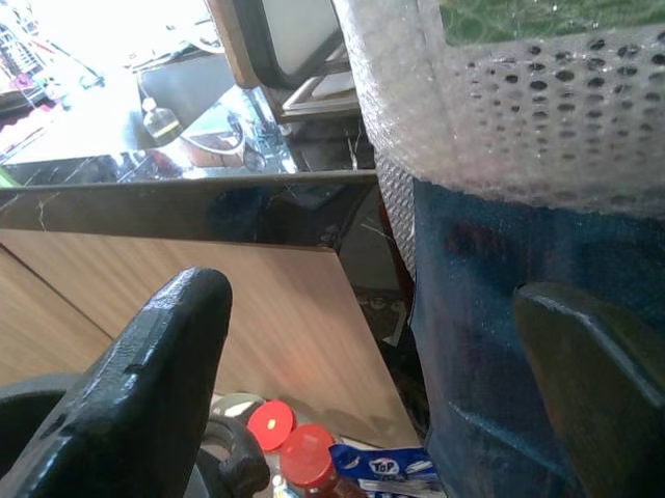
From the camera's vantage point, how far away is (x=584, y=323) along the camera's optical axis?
7.5 centimetres

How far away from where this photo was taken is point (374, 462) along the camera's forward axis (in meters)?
0.721

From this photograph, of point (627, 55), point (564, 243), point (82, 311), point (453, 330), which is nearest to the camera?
point (627, 55)

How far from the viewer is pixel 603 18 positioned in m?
0.108

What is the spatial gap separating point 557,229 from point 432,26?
0.094 meters

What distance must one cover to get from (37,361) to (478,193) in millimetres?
1063

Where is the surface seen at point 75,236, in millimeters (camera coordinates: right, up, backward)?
(-498, 29, -809)

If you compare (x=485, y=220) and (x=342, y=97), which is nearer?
(x=485, y=220)

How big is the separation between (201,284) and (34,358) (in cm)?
107.0

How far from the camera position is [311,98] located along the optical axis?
456 mm

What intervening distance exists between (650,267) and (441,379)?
0.220 metres

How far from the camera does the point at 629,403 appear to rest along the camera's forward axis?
0.209 ft

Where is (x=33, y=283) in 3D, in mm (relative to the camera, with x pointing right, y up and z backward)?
(-803, -86, -1124)

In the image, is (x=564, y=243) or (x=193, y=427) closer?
(x=193, y=427)

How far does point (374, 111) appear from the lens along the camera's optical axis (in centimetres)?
19.5

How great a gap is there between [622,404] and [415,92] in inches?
4.94

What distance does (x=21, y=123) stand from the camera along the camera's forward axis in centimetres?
113.8

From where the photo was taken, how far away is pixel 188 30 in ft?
3.303

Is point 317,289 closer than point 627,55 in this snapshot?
No

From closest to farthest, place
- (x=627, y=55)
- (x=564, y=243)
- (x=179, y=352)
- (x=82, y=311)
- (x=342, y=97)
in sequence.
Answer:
(x=179, y=352) → (x=627, y=55) → (x=564, y=243) → (x=342, y=97) → (x=82, y=311)

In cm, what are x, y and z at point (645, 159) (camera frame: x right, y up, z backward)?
(9.6, 2.9, -13.1)

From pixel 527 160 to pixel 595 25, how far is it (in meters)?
0.050

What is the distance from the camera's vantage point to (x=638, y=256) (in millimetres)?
160
